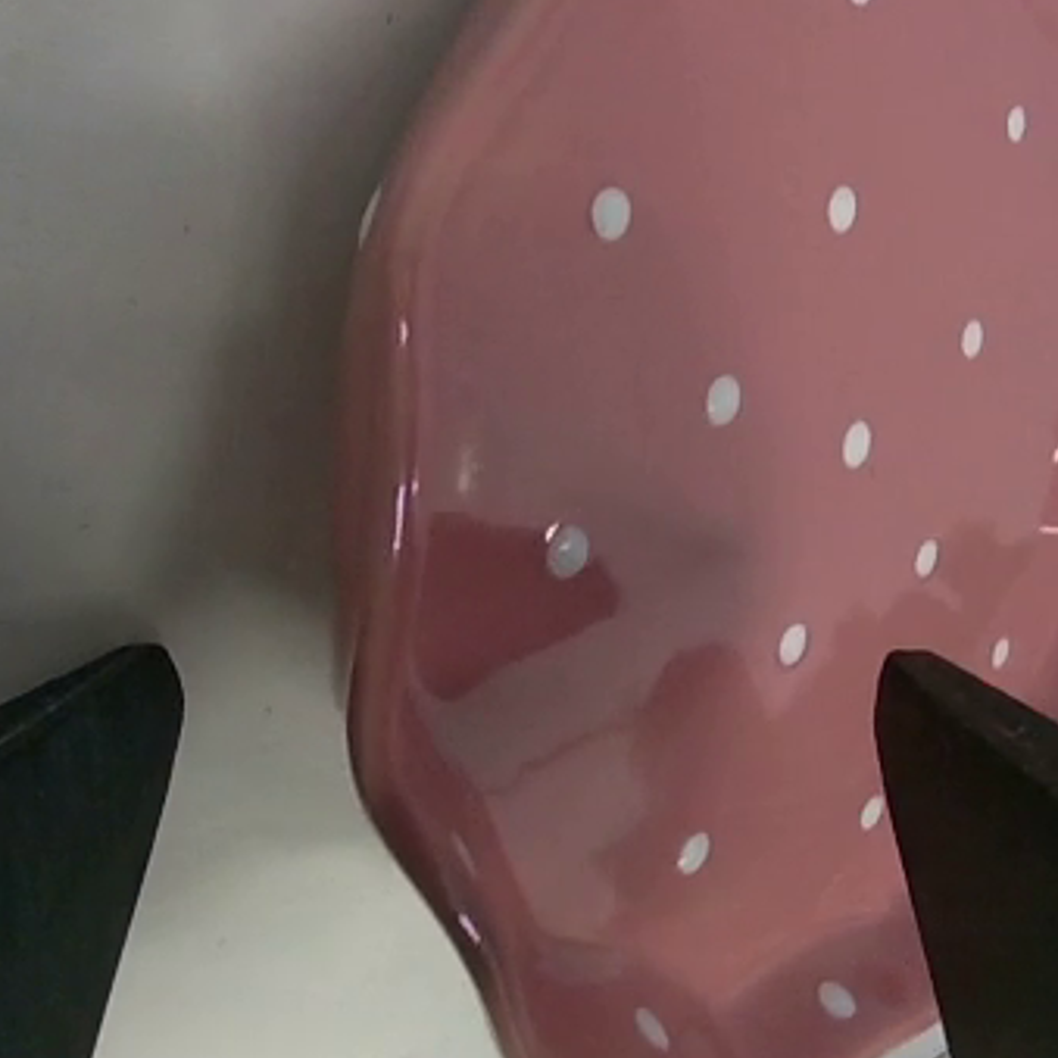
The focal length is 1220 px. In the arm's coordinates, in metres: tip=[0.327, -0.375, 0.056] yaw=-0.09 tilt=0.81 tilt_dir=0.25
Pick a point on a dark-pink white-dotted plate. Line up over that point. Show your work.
Dark-pink white-dotted plate: pixel (794, 326)
Where the gripper would land: (449, 613)
Error right in the picture ≈ 0.066 m
Error up in the picture ≈ 0.018 m
Picture right, in the arm's axes = (cos(yaw), sin(yaw)) = (cos(-0.09), sin(-0.09)) = (0.996, -0.090)
Picture up, in the arm's axes = (-sin(yaw), cos(yaw)) = (0.090, 0.996)
Move = error right × picture right + error up × picture up = 0.066 × (0.996, -0.090) + 0.018 × (0.090, 0.996) = (0.067, 0.012) m
Target = tip + move = (0.327, -0.375) + (0.067, 0.012) = (0.394, -0.363) m
Length of the move = √(0.067² + 0.012²) = 0.068 m
Lined up to begin with (within 0.02 m)? 0.068 ≥ 0.02, so no
